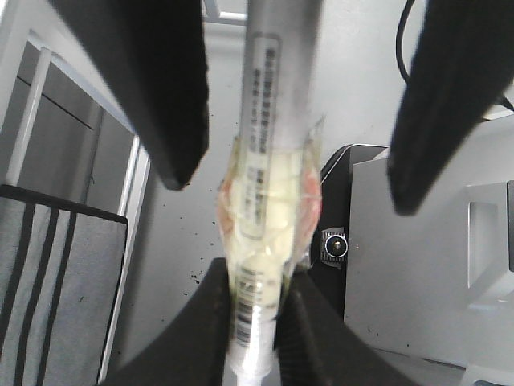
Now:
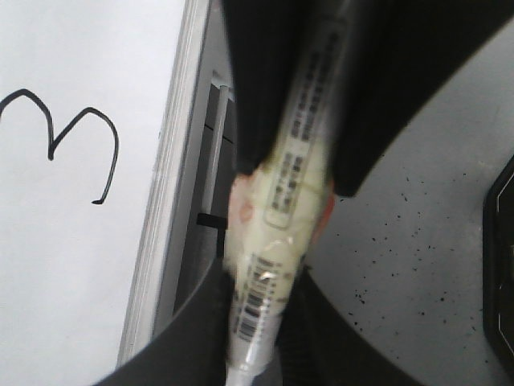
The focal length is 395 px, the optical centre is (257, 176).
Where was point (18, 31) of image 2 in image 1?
out of view
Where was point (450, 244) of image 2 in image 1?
hidden
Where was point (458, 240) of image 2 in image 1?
hidden
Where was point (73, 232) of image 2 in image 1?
out of view
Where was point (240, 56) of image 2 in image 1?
moved
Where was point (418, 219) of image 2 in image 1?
hidden
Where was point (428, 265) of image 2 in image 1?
hidden
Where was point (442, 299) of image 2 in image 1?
hidden
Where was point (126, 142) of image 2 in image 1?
out of view
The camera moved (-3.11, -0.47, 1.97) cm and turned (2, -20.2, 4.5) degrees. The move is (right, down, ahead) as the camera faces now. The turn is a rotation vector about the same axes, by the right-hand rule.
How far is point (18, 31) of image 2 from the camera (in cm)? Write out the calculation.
Match in image 1: out of view, so can't triangulate
Depth by eye: about 24.0 cm
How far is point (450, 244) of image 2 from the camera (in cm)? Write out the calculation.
Match in image 1: hidden, so can't triangulate
Depth by eye: about 96.4 cm
